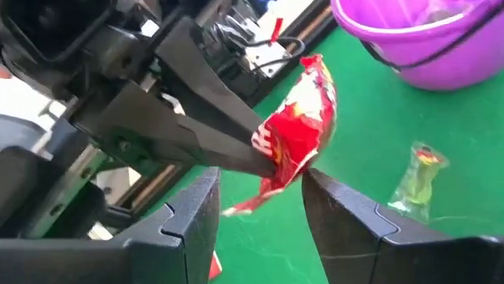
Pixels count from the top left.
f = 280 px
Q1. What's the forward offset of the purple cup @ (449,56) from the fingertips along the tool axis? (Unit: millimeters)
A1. 130 millimeters.

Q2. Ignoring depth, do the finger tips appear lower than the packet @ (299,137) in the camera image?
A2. Yes.

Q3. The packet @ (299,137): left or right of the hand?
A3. Right.

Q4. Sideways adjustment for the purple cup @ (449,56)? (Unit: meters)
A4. Right: 0.153 meters.

